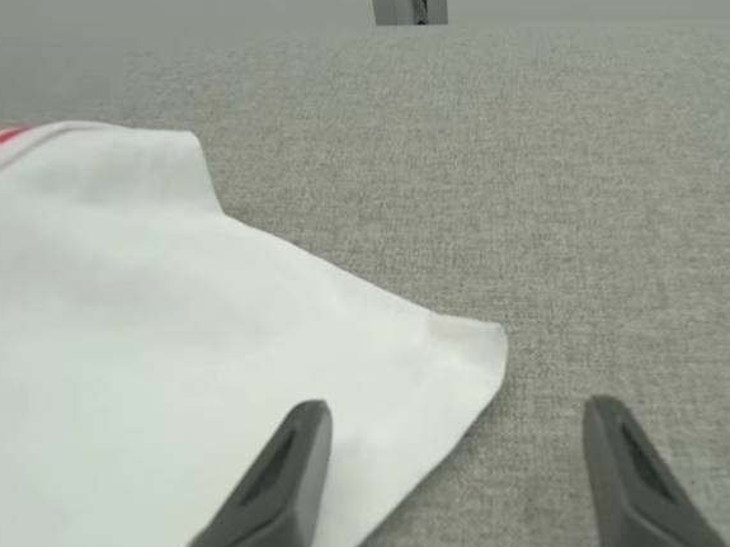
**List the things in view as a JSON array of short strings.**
["white fabric with a bit of red", "grey textured surface", "two dark gripper fingers", "partly visible grey object at the top"]

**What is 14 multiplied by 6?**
It's 84.

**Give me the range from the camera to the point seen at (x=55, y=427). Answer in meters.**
0.115 m.

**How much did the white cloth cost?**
The photo can't show what the white cloth cost, so I can't tell.

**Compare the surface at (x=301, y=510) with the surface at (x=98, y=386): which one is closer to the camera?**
The surface at (x=301, y=510).

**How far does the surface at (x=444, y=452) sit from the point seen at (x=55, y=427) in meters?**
0.068 m.

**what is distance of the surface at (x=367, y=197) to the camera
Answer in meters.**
0.178 m.

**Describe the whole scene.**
A piece of white fabric lies on a grey, woven-looking surface, with a bit of red at its far left edge. Two dark gripper fingers reach in from the bottom of the view. A small part of a grey object shows at the top, beyond the surface.

